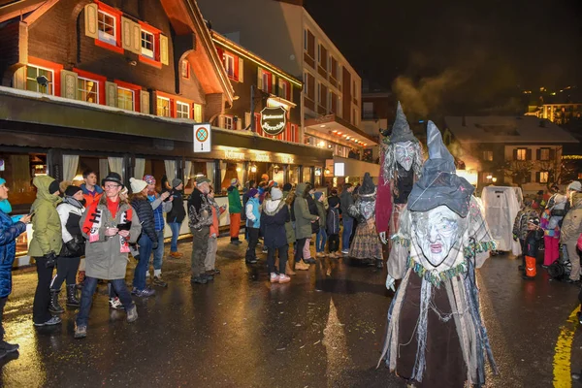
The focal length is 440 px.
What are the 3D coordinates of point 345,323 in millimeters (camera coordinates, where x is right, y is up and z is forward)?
(729, -1724, 5887)

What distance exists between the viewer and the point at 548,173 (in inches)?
2079

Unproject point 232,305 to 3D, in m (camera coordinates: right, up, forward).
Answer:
(-0.91, -1.71, 6.82)

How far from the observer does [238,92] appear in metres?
22.6

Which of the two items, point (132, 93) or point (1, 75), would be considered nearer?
point (1, 75)

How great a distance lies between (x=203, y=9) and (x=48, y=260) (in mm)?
29700

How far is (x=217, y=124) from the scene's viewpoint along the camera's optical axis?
67.5 ft

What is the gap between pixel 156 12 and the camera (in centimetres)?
1648

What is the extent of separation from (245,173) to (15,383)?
582 inches

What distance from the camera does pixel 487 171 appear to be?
5281 centimetres

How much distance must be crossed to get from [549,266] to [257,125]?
1795 centimetres

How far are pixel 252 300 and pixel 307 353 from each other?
2.36m

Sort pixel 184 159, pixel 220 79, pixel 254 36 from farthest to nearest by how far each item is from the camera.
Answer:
pixel 254 36 > pixel 220 79 > pixel 184 159

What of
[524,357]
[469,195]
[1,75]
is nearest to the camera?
[469,195]

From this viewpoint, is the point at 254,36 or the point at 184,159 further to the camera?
the point at 254,36

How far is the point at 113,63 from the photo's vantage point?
48.3 ft

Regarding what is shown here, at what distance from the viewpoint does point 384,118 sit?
5938 centimetres

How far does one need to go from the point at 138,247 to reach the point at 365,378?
14.6 feet

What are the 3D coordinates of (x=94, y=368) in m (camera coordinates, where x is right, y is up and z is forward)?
(-2.02, -1.79, 4.55)

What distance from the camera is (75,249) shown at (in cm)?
619

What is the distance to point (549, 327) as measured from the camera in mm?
5777

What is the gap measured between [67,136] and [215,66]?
28.4 ft

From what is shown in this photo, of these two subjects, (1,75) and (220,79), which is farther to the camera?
(220,79)
